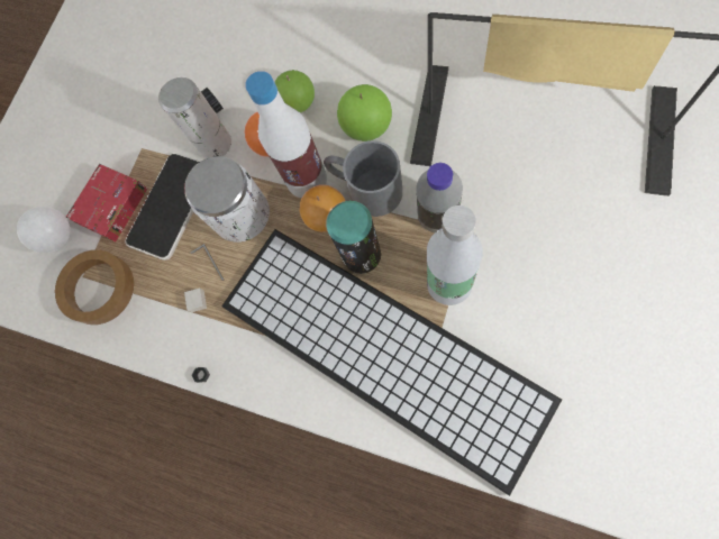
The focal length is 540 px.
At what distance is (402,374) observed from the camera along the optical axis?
0.676 m

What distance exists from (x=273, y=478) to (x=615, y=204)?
1.208 m

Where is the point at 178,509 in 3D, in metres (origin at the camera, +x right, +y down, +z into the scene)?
(-0.517, 0.683, 1.541)

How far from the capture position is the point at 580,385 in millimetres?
664

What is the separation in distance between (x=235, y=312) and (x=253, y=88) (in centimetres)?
30.2

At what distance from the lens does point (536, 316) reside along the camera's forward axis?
693 millimetres

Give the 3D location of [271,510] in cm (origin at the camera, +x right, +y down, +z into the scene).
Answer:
(-24.6, 67.2, 150.9)

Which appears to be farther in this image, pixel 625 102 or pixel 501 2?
pixel 501 2

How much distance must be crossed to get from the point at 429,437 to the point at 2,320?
2.063 feet

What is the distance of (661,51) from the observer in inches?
22.40

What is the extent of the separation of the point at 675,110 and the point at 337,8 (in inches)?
20.57

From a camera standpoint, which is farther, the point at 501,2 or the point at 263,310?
the point at 501,2

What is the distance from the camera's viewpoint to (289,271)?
73.2cm

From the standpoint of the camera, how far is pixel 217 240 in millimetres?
776

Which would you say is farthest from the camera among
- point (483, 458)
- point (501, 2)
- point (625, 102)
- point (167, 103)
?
point (501, 2)

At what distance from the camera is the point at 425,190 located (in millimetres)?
651

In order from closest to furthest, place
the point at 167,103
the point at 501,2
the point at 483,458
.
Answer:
the point at 483,458 → the point at 167,103 → the point at 501,2

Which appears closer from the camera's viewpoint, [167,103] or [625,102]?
[167,103]

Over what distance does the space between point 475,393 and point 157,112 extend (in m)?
0.636

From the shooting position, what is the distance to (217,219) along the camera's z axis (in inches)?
27.02

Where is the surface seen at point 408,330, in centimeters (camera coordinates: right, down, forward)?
(6.3, 7.8, 69.3)

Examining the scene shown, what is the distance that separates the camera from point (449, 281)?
0.593 m

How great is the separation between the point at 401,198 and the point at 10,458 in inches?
62.04
